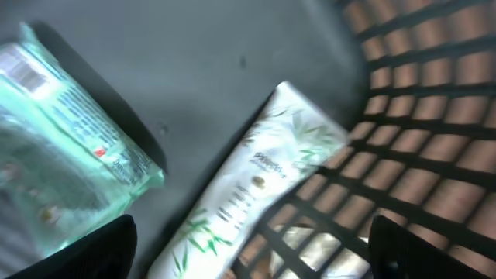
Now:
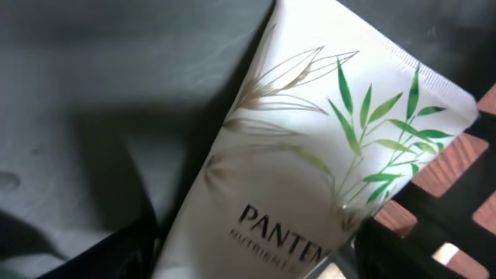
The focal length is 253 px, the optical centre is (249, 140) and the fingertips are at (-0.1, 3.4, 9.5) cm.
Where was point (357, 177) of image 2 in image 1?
[299, 149]
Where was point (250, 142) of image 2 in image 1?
[262, 131]
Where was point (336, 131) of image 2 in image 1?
[291, 133]
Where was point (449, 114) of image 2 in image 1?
[337, 137]
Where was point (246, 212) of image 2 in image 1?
[256, 154]
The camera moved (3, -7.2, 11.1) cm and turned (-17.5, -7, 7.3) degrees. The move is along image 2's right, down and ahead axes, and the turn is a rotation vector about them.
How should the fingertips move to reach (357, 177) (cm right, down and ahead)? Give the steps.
Same point in image 1: (299, 149)
Lens distortion: small
With the camera's turn undone = (299, 149) rotated by (17.5, 7, -7.3) degrees = (331, 60)
Shift in y = 60 - 177 = -117 px
Pixels from centre = 60 - 140 = -80 px
Depth = (focal length * move down - pixels from centre * move ahead) / shift = (253 * (-7.2) - (-80) * 11.1) / (-117) = (-1821.6 - (-888)) / (-117) = -933.6 / (-117) = 8.0 cm
Right of the camera = (x - centre x) * depth / focal length = (357 - 249) * 8.0 / 253 = 3.4 cm
Down from the camera = (y - centre y) * depth / focal length = (177 - 140) * 8.0 / 253 = 1.2 cm
Offset = (right, down, depth) - fingertips = (3.4, 1.2, 8.0) - (-0.1, 3.4, 9.5) = (3.5, -2.2, -1.5) cm
Between the fingers? no
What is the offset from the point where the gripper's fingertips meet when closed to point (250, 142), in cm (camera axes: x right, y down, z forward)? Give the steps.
Same point in image 1: (262, 131)
Lens distortion: small
With the camera's turn undone = (262, 131) rotated by (17.5, 7, -7.3) degrees = (289, 46)
Shift in y = 46 - 142 = -96 px
Pixels from centre = 46 - 140 = -94 px
Depth = (focal length * move down - pixels from centre * move ahead) / shift = (253 * (-7.2) - (-94) * 11.1) / (-96) = (-1821.6 - (-1043.4)) / (-96) = -778.2 / (-96) = 8.1 cm
Right of the camera = (x - centre x) * depth / focal length = (250 - 249) * 8.1 / 253 = 0.0 cm
Down from the camera = (y - centre y) * depth / focal length = (142 - 140) * 8.1 / 253 = 0.1 cm
Offset = (right, down, depth) - fingertips = (0.0, 0.1, 8.1) - (-0.1, 3.4, 9.5) = (0.1, -3.3, -1.4) cm
Between the fingers? no
